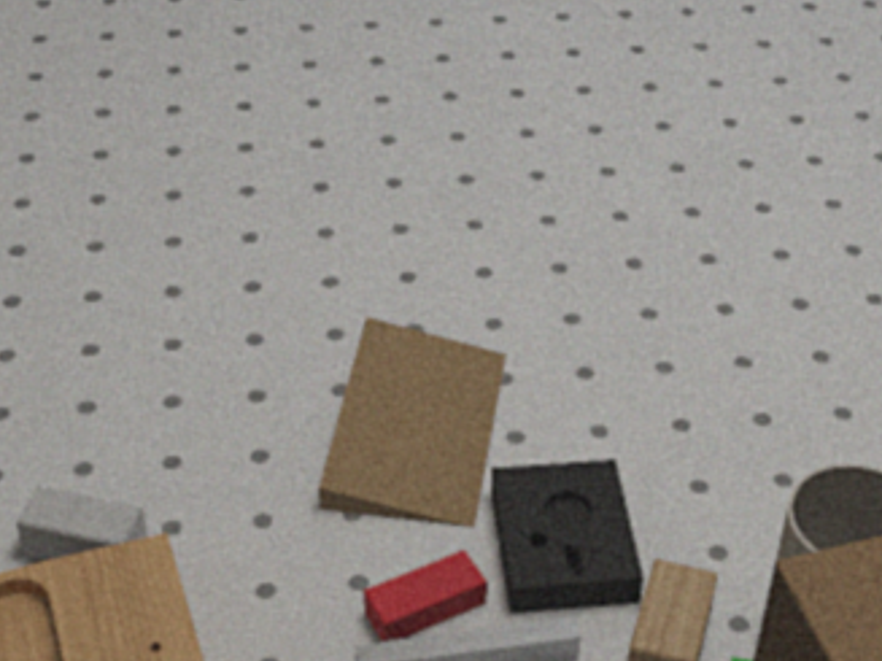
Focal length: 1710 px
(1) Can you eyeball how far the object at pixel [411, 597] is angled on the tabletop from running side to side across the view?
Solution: around 28°
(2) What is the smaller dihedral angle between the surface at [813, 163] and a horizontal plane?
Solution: around 0°
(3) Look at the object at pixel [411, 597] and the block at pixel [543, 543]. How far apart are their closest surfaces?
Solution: around 0.011 m
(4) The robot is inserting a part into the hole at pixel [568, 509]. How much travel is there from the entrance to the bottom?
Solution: around 0.007 m
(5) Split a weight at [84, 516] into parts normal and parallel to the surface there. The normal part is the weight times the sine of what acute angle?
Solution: around 90°
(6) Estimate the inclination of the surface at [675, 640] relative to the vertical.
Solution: around 89°
